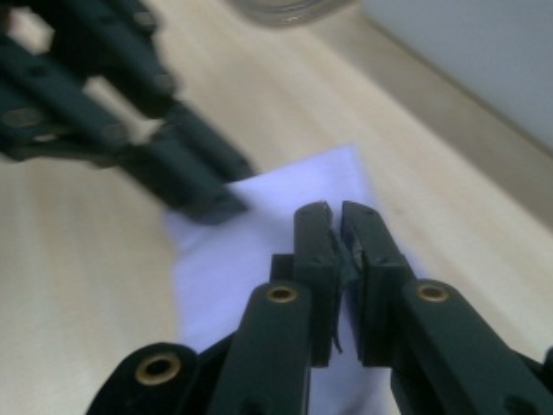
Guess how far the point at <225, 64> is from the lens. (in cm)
Around 23.0 centimeters

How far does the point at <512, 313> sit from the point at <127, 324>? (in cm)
Around 15.1 centimeters

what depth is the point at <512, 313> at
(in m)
Around 0.134 meters

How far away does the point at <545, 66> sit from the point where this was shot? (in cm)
Around 13.8 centimeters

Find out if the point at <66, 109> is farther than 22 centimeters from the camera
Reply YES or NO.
NO

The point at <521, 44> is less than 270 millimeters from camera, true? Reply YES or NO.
YES

